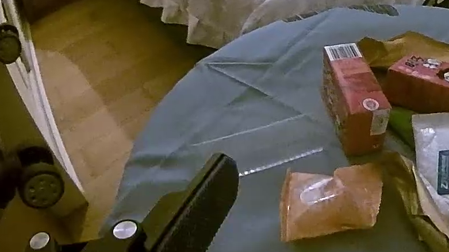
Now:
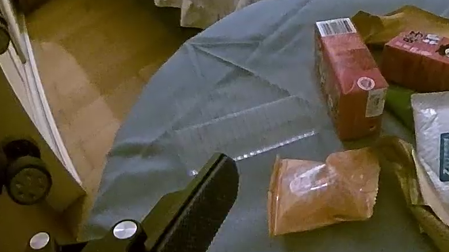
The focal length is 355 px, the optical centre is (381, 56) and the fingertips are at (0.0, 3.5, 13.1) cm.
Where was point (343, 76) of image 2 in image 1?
[350, 98]
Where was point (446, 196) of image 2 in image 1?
[443, 207]
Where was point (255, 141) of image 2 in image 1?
[267, 156]
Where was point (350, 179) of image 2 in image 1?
[356, 192]
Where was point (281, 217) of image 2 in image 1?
[292, 225]
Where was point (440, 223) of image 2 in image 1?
[438, 232]
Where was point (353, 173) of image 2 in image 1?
[359, 186]
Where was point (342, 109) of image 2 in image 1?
[348, 128]
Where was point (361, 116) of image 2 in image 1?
[366, 134]
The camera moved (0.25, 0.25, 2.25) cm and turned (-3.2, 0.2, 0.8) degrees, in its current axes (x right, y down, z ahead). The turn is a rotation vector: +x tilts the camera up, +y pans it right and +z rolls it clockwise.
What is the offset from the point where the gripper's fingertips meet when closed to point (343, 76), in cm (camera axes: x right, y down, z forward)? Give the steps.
Match in image 1: (350, 98)
Lens distortion: small
With the camera's turn undone = (350, 98) rotated by (3.2, -0.2, -0.8) degrees = (349, 78)
Disparity in x = 349 − 343 = 6 px, too small to triangulate
Depth ≈ 23.8 cm
Right of the camera = (x − centre x) × depth / focal length = (343 − 381) × 23.8 / 355 = -2.5 cm
Down from the camera = (y − centre y) × depth / focal length = (76 − 56) × 23.8 / 355 = 1.3 cm
Offset = (right, down, depth) − fingertips = (-2.5, 1.3, 23.8) − (0.0, 3.5, 13.1) = (-2.5, -2.2, 10.7) cm
Between the fingers? no
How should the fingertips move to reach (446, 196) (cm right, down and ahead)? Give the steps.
Match in image 1: (443, 207)
Lens distortion: too large to triangulate
Depth ≈ 21.2 cm
Right of the camera ≈ 4.1 cm
Down from the camera ≈ 8.9 cm
Offset = (right, down, depth) − fingertips = (4.1, 8.9, 21.2) − (0.0, 3.5, 13.1) = (4.1, 5.4, 8.1) cm
Between the fingers? no
